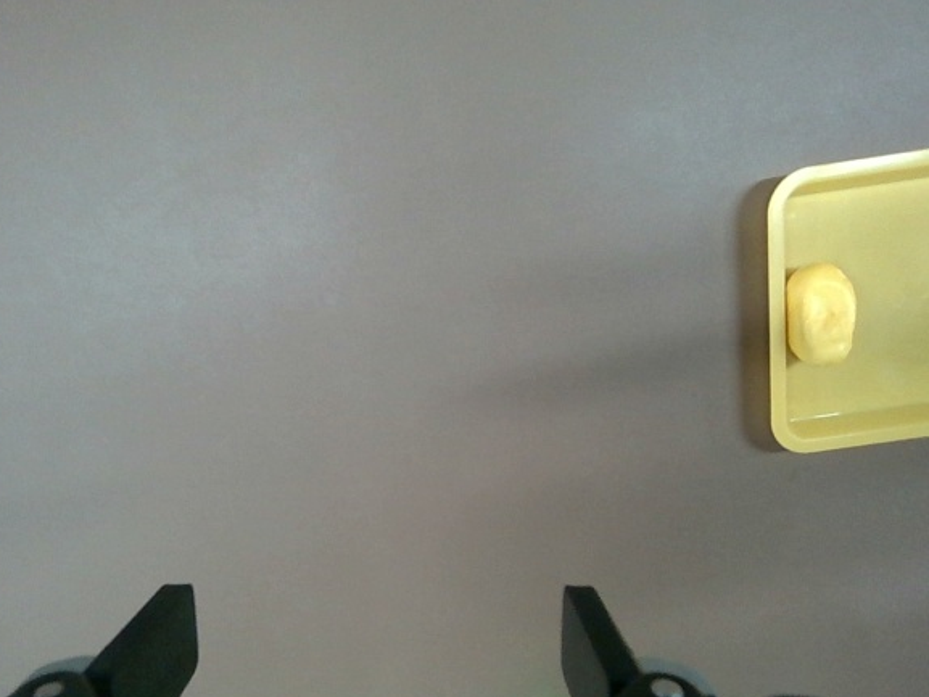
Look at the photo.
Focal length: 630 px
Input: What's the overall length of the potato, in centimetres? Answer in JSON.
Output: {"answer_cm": 9.2}
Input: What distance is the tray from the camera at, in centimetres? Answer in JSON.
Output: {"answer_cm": 58.6}
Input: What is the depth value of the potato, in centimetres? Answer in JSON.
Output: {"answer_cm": 54.5}
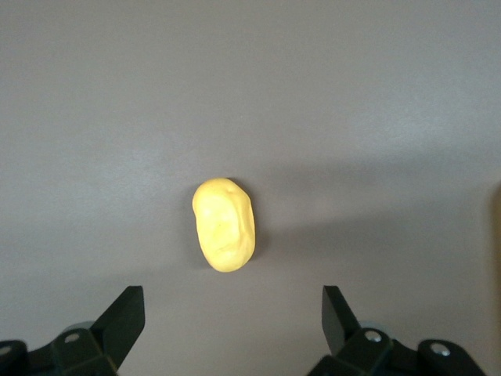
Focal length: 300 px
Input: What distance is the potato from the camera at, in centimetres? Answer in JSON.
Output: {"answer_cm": 28.2}
